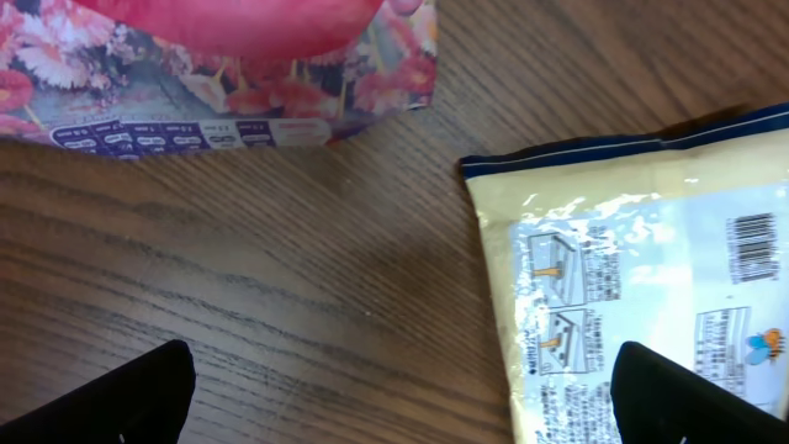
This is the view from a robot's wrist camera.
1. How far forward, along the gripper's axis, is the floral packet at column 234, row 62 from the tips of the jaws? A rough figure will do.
~4 centimeters
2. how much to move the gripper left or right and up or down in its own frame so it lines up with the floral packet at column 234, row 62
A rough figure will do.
4 centimeters to the left / 6 centimeters up
